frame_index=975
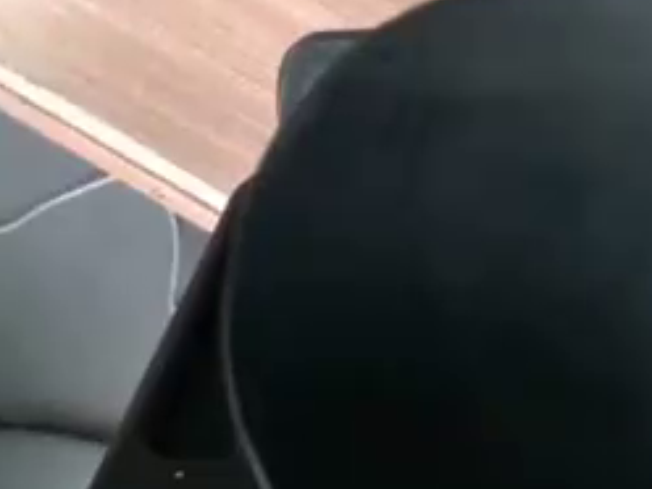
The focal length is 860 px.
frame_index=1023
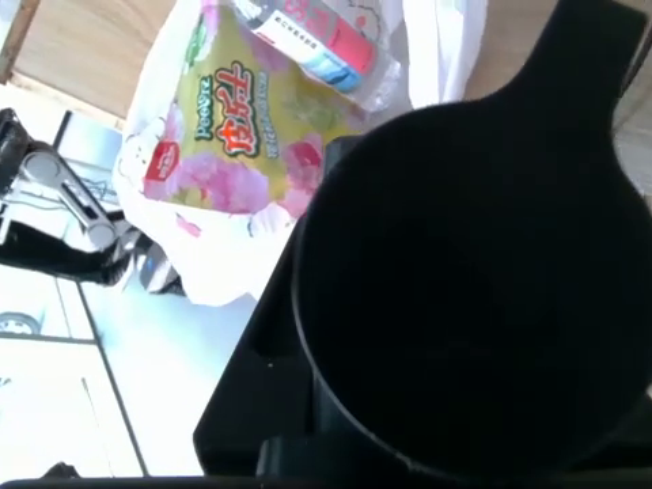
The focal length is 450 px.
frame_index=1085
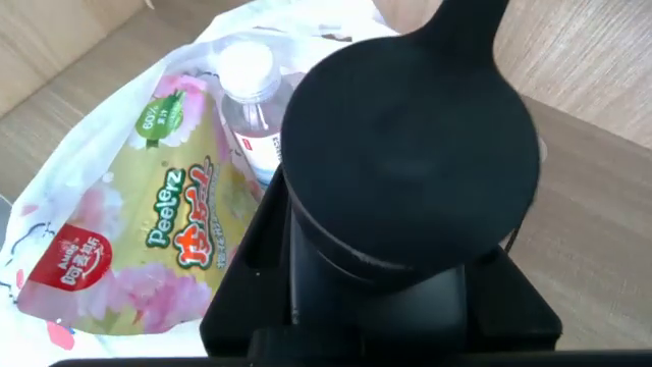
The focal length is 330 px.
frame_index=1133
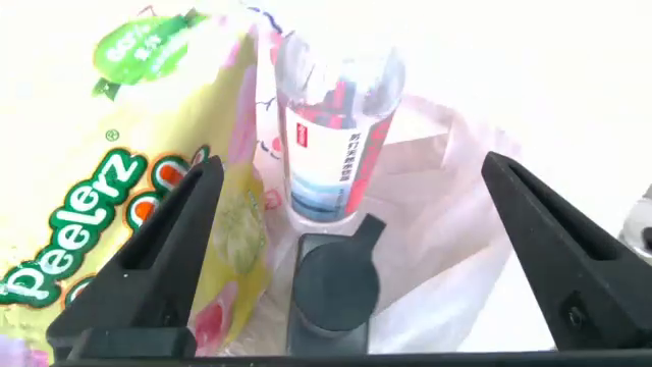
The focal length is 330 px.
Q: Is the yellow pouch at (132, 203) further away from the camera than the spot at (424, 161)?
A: no
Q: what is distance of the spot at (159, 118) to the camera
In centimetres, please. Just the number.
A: 10.9
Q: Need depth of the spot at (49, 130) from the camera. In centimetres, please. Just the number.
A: 9.9
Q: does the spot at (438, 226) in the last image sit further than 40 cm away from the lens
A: no
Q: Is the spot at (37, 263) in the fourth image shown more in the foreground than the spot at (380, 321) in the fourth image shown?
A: yes
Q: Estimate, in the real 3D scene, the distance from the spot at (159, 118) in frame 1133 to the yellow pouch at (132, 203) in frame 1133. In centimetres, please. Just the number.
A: 2.9
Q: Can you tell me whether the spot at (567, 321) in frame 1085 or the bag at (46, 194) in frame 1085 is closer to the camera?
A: bag at (46, 194) in frame 1085
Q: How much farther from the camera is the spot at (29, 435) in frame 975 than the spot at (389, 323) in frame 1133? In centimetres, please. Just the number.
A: 88.4
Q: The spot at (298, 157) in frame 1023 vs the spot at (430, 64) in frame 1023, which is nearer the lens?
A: spot at (430, 64) in frame 1023
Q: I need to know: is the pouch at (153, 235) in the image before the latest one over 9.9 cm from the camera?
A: yes
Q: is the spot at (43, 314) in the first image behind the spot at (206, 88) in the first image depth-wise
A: yes
